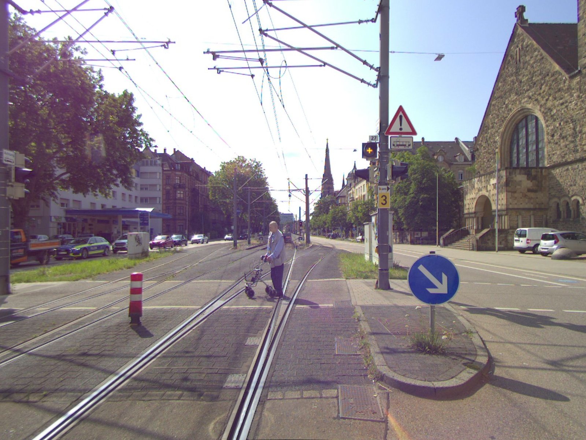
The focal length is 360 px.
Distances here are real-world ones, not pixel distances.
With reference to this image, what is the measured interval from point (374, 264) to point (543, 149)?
26854mm

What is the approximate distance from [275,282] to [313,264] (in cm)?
625

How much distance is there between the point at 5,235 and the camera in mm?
8765

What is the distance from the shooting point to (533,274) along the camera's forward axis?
12.7 m

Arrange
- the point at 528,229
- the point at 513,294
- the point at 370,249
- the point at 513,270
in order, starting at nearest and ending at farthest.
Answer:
the point at 513,294 < the point at 513,270 < the point at 370,249 < the point at 528,229

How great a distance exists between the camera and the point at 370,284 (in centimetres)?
927

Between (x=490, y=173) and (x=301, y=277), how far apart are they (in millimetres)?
28610

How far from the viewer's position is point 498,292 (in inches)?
334

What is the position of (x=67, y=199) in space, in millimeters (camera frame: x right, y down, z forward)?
(-34947, -3067, 55655)

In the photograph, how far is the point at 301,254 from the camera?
20300 mm

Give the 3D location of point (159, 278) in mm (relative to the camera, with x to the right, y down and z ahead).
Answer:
(-4091, 1708, 11016)

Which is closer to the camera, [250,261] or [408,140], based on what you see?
[408,140]

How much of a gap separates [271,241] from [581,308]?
6.34 meters

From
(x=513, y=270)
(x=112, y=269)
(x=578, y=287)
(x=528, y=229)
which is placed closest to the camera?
(x=578, y=287)

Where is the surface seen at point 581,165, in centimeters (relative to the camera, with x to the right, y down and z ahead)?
(2168, -396, 2739)

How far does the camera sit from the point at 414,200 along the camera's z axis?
52.8 meters

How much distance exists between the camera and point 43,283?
33.0ft

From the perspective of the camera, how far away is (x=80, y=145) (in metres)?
40.5

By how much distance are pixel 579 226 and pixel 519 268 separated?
17.7 meters

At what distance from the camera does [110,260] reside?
14.8 meters

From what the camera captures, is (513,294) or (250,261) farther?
(250,261)

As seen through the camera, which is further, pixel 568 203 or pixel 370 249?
pixel 568 203

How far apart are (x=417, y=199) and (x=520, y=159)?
41.1 feet
